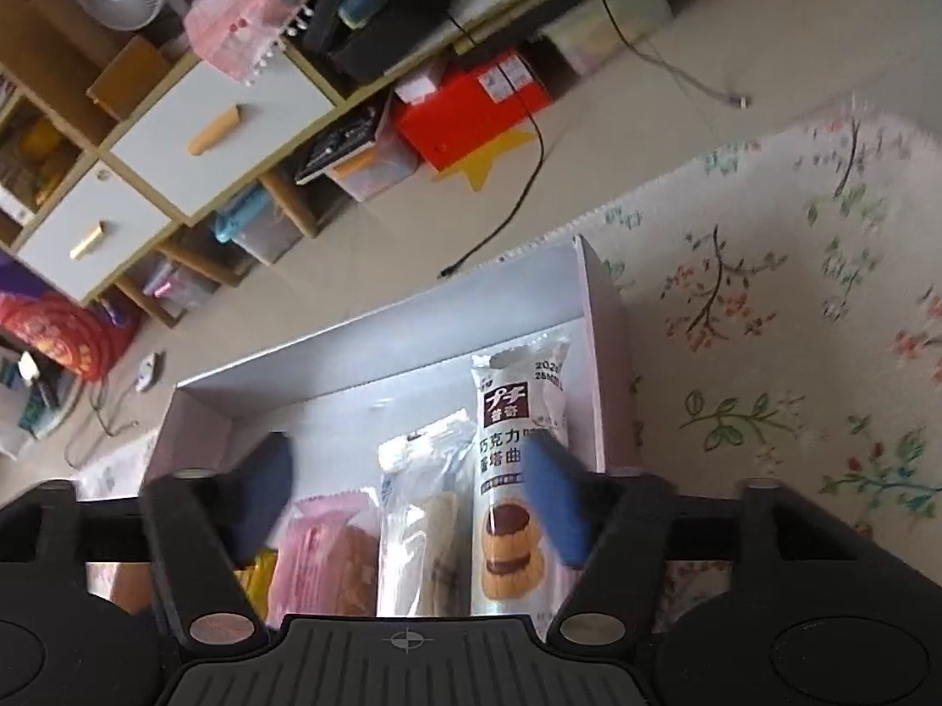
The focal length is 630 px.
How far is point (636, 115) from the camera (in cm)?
79.7
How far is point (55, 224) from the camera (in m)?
1.08
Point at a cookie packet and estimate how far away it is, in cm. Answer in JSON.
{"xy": [518, 577], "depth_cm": 17.6}
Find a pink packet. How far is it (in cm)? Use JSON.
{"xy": [325, 558], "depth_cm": 22.7}
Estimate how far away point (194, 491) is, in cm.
8.7
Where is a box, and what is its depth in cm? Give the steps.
Pixel: (476, 104)
Edges: (410, 143), (531, 69)
Span in pixels = sqrt((531 - 410)^2 + (143 - 69)^2) = 142 px
Physical span: about 22.0 cm
Distance from the camera = focal length * physical span / span in pixels = 630 * 22.0 / 142 = 97.6 cm
